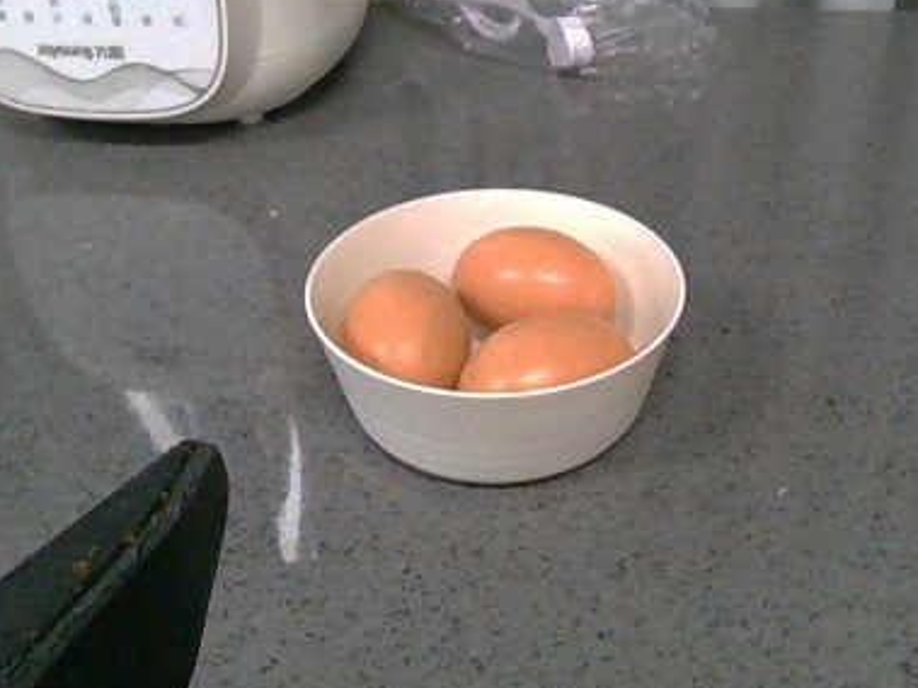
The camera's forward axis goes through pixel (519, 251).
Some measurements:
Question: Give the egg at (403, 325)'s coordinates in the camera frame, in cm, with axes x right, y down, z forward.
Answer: (-3.6, 2.3, 29.6)

